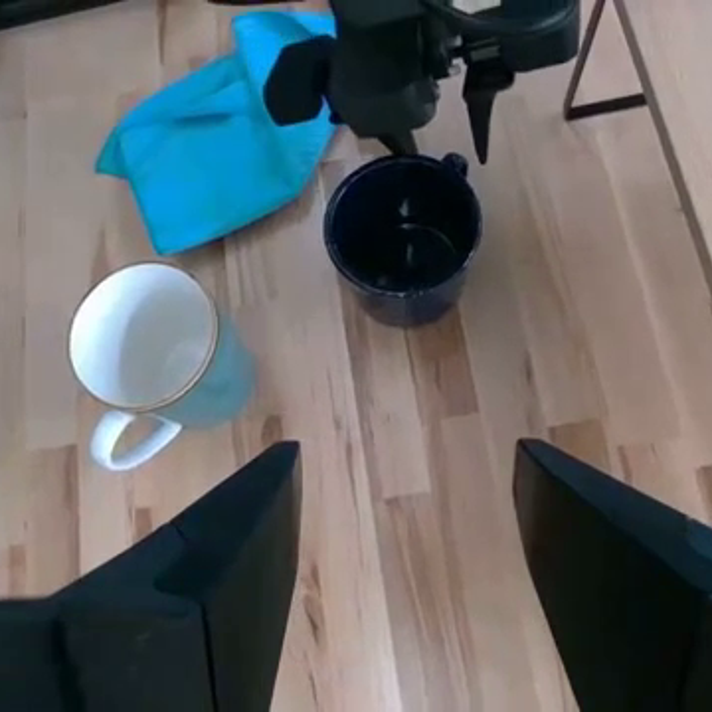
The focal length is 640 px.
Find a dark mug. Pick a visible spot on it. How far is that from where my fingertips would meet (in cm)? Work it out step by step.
Where the fingertips would meet: at (416, 465), depth ≈ 10.9 cm
Dark mug: at (402, 216), depth ≈ 47.4 cm
Ahead = object depth - fingertip depth = 47.4 - 10.9 = 36.5 cm
Right of the fingertips ≈ 2.5 cm
Down from the fingertips ≈ -12.2 cm
Total distance = √(ahead² + right² + down²) = √(36.5² + 2.5² + (-12.2)²) = 38.6 cm
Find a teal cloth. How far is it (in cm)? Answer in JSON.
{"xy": [216, 167], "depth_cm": 53.5}
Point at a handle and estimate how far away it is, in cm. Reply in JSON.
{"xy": [115, 461], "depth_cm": 40.7}
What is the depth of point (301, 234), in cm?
53.0
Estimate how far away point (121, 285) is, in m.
0.402
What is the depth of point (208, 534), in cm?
7.1
